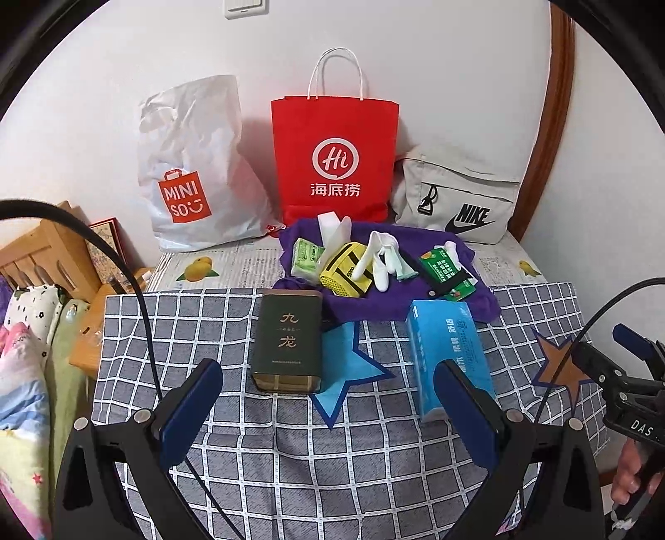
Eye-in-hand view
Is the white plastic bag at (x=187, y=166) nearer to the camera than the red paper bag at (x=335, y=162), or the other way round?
The white plastic bag.
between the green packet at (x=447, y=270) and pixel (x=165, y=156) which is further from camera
The green packet at (x=447, y=270).
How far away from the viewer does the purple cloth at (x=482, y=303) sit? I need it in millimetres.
358 mm.
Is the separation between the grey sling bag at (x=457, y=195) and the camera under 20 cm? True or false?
False.
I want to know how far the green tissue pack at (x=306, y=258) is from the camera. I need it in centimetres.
39.7 cm.
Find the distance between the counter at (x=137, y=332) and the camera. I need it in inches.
13.1 in.
